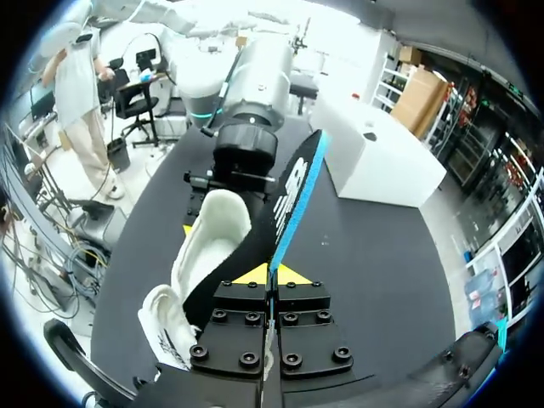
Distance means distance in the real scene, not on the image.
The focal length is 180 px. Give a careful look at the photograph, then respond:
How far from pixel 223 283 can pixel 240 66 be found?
0.954 ft

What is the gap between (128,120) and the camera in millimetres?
1955

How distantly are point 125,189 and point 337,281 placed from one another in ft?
5.53

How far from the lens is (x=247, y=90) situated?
21.2 cm

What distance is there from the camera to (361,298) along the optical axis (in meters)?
0.23

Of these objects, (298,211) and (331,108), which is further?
(331,108)

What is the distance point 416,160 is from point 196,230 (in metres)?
0.41

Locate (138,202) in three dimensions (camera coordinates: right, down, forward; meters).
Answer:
(-0.257, 0.006, 0.275)

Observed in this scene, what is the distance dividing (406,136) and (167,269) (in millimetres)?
696

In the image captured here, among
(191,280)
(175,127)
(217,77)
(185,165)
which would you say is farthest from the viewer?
(175,127)

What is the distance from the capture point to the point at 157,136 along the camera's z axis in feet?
5.20

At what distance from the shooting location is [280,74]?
22.7 centimetres

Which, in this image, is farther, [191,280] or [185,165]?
[185,165]

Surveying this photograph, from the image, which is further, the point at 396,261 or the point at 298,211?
the point at 396,261

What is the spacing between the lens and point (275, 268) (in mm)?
105

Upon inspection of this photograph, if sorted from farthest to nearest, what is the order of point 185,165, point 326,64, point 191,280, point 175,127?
point 326,64 → point 175,127 → point 185,165 → point 191,280

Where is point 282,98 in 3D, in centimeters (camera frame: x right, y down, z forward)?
(1.5, -14.7, 23.1)

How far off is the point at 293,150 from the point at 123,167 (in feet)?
5.71

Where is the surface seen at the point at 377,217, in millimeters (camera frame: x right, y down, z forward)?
(235, 39, 352)

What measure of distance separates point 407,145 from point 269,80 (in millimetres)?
477

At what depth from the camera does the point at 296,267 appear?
0.826ft

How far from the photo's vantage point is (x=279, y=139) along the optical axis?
49.5 centimetres

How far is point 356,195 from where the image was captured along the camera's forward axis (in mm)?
366
